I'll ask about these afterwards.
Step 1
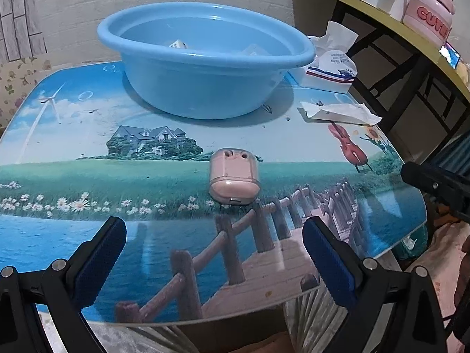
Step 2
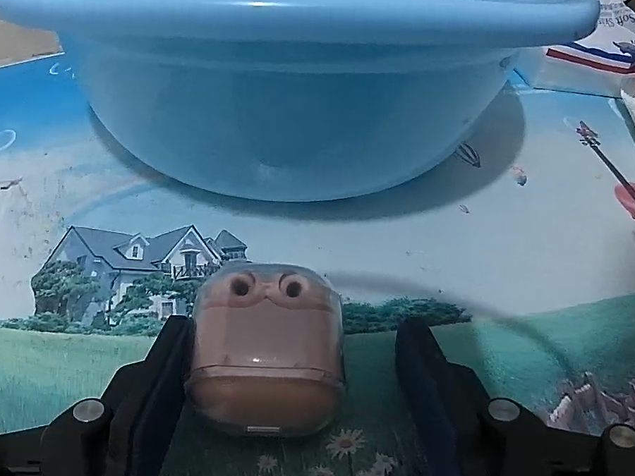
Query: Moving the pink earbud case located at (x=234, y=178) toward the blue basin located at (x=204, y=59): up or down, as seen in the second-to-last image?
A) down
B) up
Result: B)
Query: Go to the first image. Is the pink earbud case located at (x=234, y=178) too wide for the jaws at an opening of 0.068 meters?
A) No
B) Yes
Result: A)
